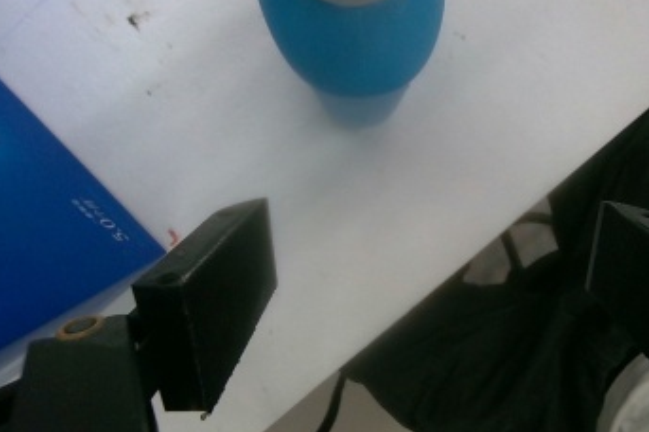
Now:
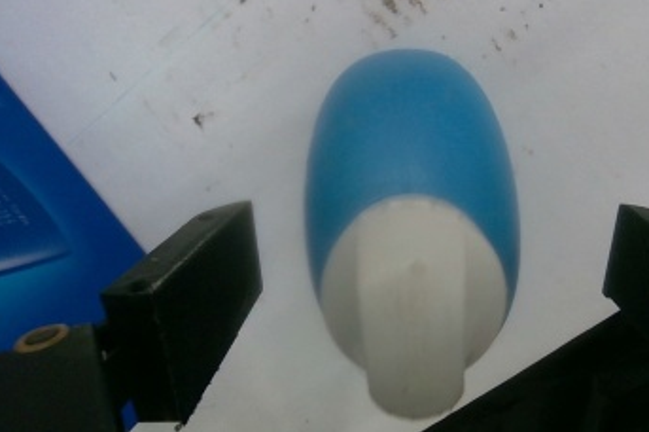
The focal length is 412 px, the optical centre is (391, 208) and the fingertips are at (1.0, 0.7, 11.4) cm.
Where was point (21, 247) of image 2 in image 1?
out of view
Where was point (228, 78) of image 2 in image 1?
out of view
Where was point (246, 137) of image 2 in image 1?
[186, 35]
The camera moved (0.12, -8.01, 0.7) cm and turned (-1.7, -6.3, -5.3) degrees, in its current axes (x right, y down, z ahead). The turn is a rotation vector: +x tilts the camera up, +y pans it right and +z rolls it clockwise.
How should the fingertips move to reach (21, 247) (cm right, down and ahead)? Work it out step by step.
In image 1: out of view, so can't triangulate
Depth ≈ 20.0 cm
Right of the camera ≈ -18.2 cm
Down from the camera ≈ 1.9 cm
Offset = (right, down, depth) - fingertips = (-18.2, 1.9, 20.0) - (1.0, 0.7, 11.4) = (-19.2, 1.2, 8.6) cm
Between the fingers? no
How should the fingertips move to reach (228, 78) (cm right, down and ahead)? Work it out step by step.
In image 1: out of view, so can't triangulate
Depth ≈ 24.8 cm
Right of the camera = (x - centre x) · depth / focal length = (228 - 391) · 24.8 / 412 = -9.8 cm
Down from the camera = (y - centre y) · depth / focal length = (78 - 208) · 24.8 / 412 = -7.8 cm
Offset = (right, down, depth) - fingertips = (-9.8, -7.8, 24.8) - (1.0, 0.7, 11.4) = (-10.8, -8.5, 13.4) cm
Between the fingers? no
